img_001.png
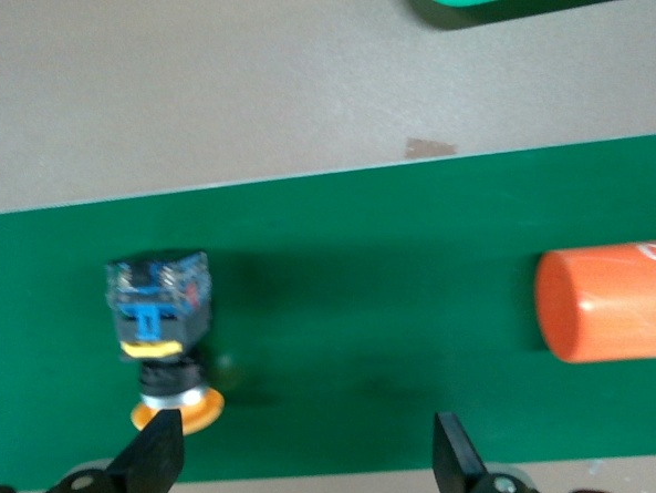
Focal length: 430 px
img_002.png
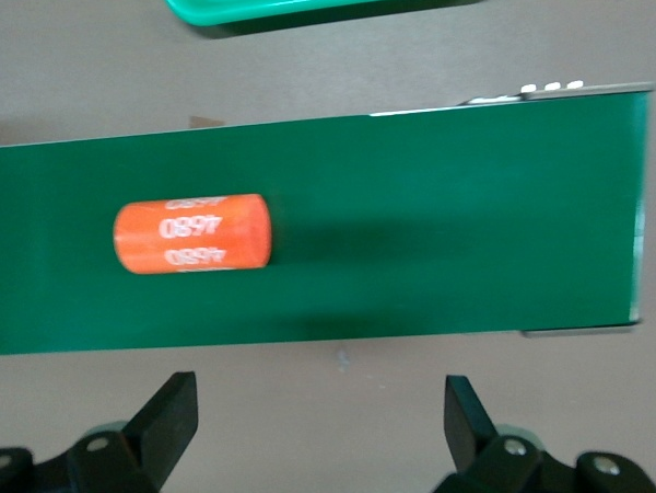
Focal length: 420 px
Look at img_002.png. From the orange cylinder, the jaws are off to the right as seen in the photo.
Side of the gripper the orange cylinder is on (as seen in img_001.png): right
